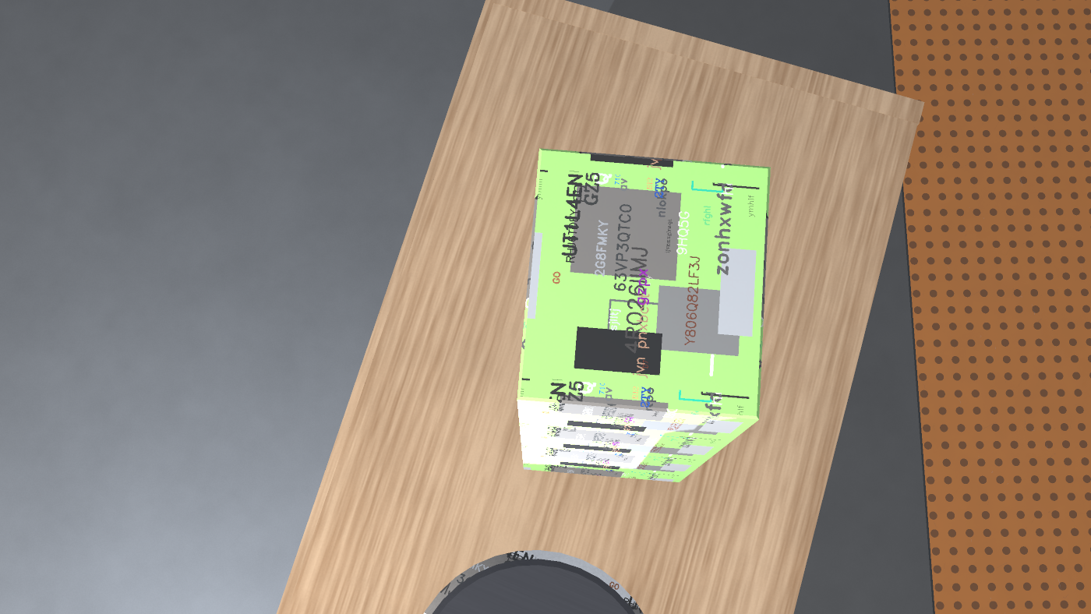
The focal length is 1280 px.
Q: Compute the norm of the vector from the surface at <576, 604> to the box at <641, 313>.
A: 10.7 centimeters.
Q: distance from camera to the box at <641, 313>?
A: 35.3 centimeters.
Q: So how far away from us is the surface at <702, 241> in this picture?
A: 35.7 centimeters.
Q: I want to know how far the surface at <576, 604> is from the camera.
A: 40.4 centimeters.
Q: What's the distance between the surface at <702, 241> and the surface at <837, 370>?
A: 21.6 centimeters.
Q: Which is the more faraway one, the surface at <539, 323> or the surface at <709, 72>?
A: The surface at <709, 72>.
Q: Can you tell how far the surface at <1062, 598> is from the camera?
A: 174.5 centimeters.
